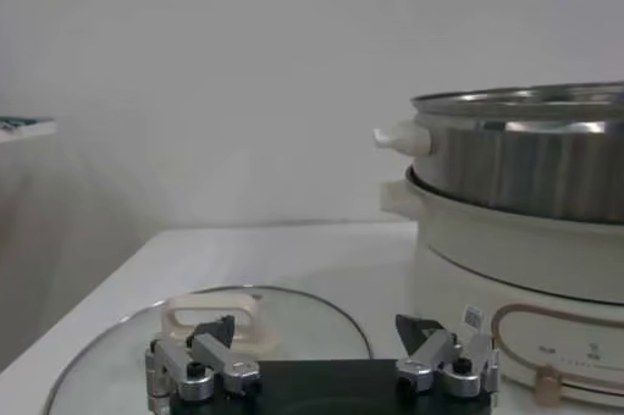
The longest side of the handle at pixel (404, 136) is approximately 46 millimetres.
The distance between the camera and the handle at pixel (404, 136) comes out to 344 millimetres.
